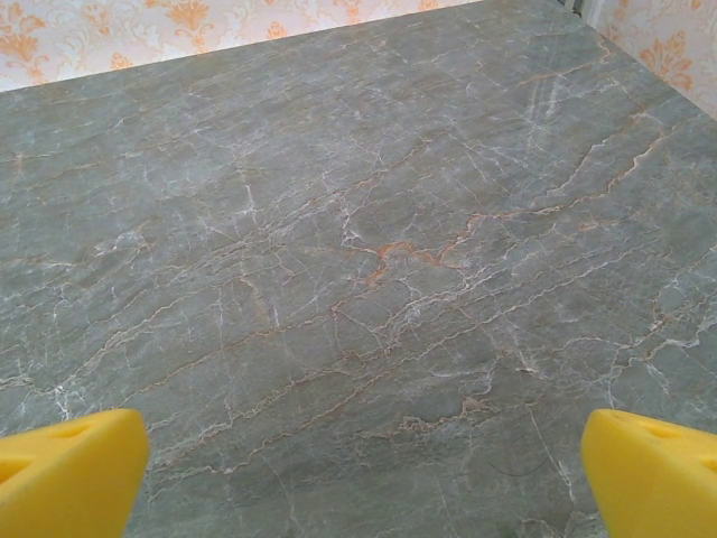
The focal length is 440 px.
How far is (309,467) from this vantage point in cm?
15.2

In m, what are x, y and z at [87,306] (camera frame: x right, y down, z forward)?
(-0.131, 0.020, 0.207)

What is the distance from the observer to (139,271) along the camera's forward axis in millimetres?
218

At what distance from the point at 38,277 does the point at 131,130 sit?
0.423ft

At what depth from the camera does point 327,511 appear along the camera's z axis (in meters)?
0.143

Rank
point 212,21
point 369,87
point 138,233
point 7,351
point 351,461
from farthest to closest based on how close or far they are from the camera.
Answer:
point 212,21, point 369,87, point 138,233, point 7,351, point 351,461

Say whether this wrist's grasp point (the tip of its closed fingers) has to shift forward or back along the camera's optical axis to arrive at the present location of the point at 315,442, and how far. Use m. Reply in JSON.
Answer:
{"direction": "forward", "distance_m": 0.064}

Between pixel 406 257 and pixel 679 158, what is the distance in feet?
0.529

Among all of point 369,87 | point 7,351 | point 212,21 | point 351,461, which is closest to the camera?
point 351,461

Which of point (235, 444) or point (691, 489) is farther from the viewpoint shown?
point (235, 444)

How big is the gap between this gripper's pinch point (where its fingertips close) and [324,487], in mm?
69

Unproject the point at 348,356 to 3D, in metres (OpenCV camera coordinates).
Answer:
(-0.006, 0.037, 0.178)

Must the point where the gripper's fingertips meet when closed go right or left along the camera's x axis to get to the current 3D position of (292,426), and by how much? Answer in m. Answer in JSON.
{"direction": "left", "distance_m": 0.026}

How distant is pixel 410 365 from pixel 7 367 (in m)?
0.175

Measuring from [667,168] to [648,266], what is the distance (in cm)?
7.3

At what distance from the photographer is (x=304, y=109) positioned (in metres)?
0.299

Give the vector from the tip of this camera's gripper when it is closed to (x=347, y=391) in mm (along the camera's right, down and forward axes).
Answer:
(-6, 13, 75)

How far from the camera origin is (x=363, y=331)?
0.606ft

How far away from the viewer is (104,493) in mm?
80

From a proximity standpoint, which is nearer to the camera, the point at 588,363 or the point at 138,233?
the point at 588,363

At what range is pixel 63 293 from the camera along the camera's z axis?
0.214 metres

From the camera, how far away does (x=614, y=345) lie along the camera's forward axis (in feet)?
0.558

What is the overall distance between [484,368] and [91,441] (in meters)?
0.133

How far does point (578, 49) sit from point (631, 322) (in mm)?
233

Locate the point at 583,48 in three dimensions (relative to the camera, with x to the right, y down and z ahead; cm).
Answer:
(16.1, -15.8, 31.7)

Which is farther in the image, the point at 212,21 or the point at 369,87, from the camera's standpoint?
the point at 212,21

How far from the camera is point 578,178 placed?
0.231 m
